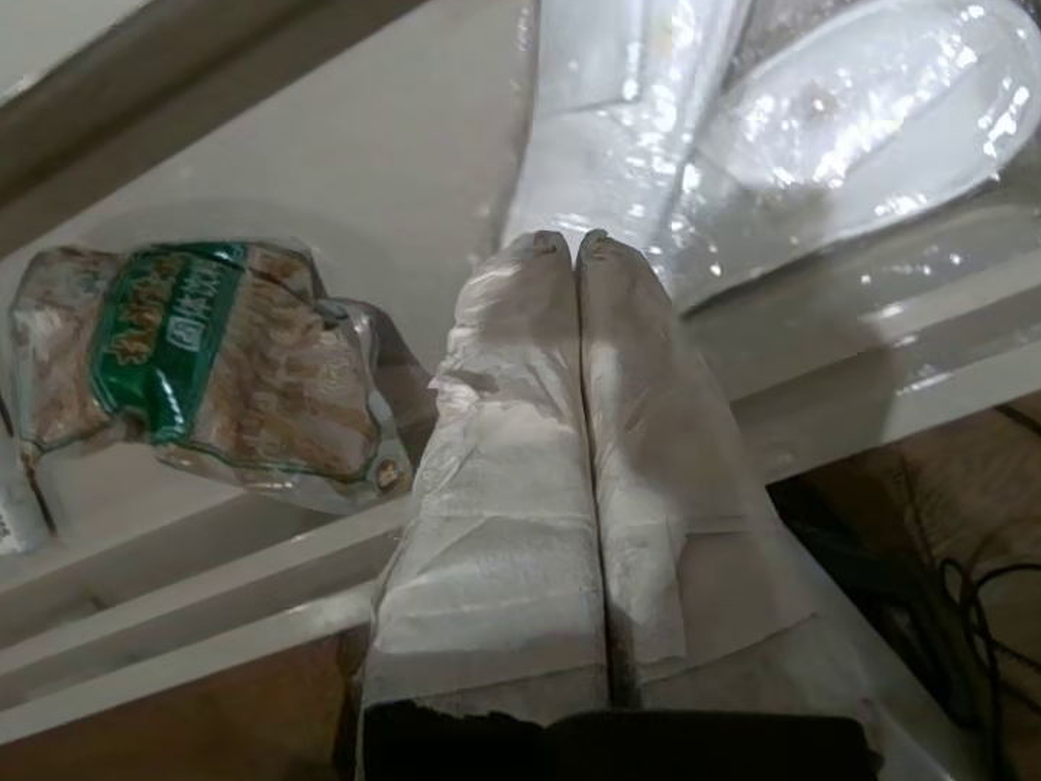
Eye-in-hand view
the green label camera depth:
56 cm
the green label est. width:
7 cm
